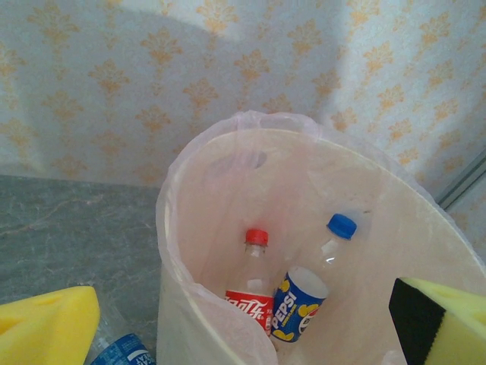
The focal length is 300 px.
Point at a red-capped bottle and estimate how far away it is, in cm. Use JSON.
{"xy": [250, 292], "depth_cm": 35.9}
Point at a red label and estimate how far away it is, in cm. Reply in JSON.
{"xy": [257, 306], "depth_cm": 35.0}
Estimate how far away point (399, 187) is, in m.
0.313
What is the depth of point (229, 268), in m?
0.397
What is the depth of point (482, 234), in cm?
72.9
